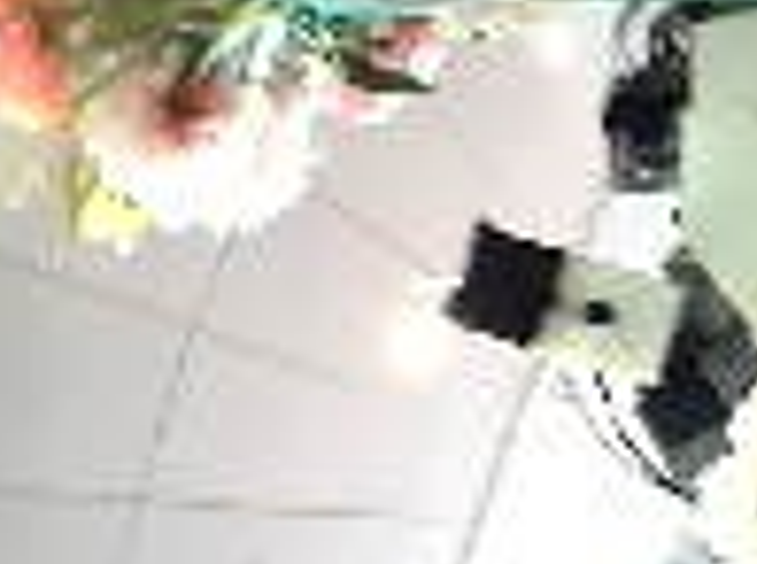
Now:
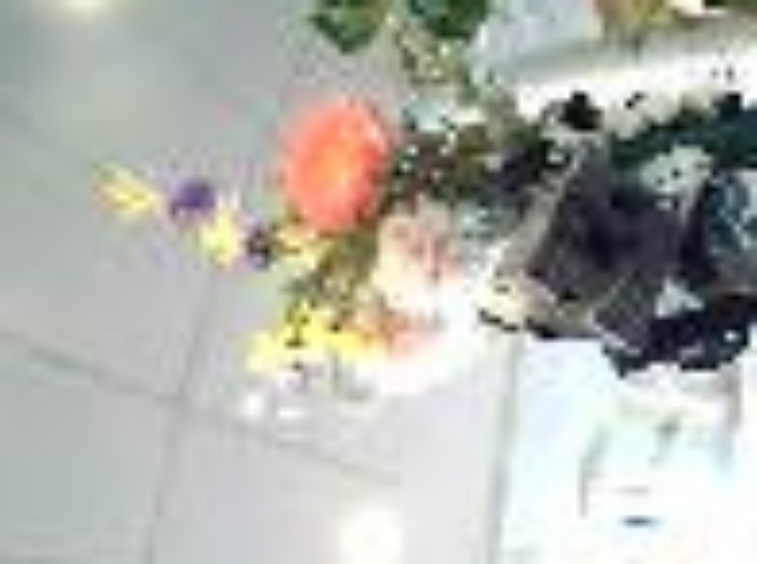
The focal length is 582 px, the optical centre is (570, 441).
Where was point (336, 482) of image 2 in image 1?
[388, 263]
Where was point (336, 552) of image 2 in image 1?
[381, 340]
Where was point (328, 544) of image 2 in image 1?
[375, 330]
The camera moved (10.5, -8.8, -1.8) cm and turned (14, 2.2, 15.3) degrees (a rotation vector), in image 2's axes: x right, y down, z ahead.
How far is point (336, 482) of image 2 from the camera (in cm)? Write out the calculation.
Same point in image 1: (388, 263)
Lens distortion: too large to triangulate
Depth ≈ 234.9 cm
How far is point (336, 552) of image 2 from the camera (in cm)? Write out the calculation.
Same point in image 1: (381, 340)
Lens distortion: too large to triangulate
Depth ≈ 231.5 cm
